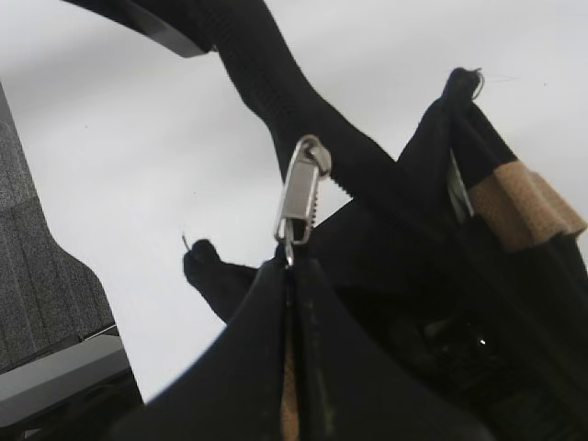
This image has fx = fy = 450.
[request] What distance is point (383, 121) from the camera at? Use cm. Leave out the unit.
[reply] 32.1
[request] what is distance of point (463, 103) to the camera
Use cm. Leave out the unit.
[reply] 14.2
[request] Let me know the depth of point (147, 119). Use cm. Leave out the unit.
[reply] 34.4
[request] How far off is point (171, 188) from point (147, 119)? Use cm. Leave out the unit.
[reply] 5.9
